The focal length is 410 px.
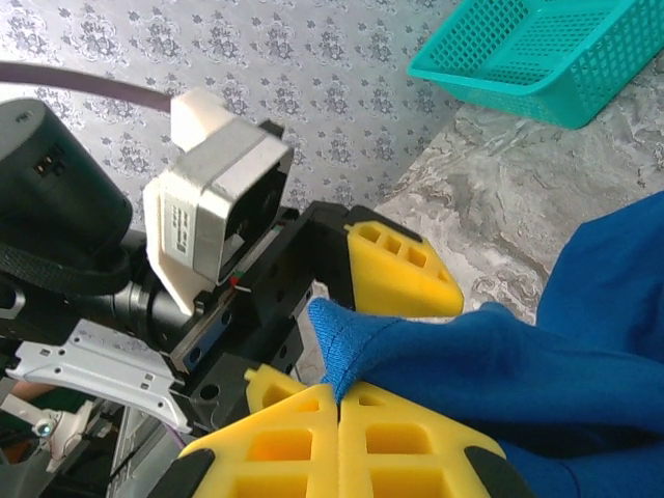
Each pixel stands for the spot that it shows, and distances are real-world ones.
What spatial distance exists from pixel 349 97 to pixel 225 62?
212 mm

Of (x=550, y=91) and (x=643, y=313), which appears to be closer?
(x=643, y=313)

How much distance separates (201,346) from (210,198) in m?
0.067

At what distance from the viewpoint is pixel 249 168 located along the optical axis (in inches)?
5.00

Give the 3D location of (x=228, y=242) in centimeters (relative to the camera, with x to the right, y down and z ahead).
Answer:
(-3.7, -0.3, 14.2)

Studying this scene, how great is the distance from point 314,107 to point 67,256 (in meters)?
0.584

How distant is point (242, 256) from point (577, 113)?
0.448 meters

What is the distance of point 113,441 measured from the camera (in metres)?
1.231

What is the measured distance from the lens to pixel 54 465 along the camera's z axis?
1.202 metres

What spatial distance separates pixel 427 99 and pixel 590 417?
716 millimetres

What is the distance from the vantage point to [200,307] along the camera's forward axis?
0.554ft

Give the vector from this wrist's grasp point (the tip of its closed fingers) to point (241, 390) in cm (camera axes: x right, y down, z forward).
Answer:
(-3.2, 1.2, 4.3)

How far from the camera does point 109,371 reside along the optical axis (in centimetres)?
43.2

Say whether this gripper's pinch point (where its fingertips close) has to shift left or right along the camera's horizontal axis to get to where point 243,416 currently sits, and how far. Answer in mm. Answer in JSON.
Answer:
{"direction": "left", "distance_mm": 31}

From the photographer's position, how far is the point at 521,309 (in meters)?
0.404

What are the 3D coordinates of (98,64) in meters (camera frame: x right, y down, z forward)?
(-0.338, -0.266, 0.576)

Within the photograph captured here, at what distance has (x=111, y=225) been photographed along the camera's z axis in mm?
182

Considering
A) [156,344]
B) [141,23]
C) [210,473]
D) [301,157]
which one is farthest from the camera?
[301,157]

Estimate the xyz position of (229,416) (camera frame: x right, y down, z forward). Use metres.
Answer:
(-0.034, 0.054, 0.131)

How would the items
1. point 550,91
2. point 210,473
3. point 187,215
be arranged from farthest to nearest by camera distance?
point 550,91
point 187,215
point 210,473

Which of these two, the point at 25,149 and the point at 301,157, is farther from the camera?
the point at 301,157

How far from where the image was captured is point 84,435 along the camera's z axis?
1.196 metres

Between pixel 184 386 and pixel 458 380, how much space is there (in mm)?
104

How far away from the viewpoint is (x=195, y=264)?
0.148 meters

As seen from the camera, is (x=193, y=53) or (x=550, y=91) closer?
(x=550, y=91)

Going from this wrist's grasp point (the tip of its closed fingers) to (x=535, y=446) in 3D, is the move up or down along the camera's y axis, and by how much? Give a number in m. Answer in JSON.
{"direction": "down", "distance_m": 0.023}

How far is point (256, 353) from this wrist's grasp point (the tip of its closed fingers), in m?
0.094
